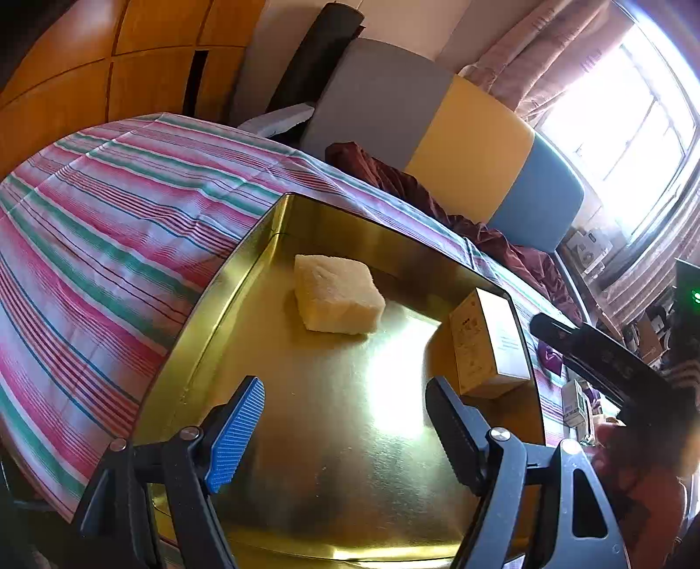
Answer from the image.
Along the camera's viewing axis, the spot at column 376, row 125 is 76.1 centimetres out.
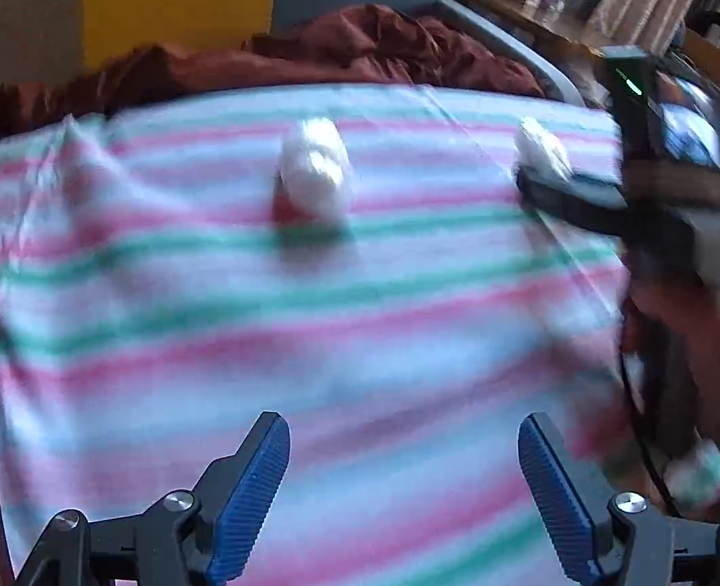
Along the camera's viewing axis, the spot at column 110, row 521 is 7.0 centimetres out.
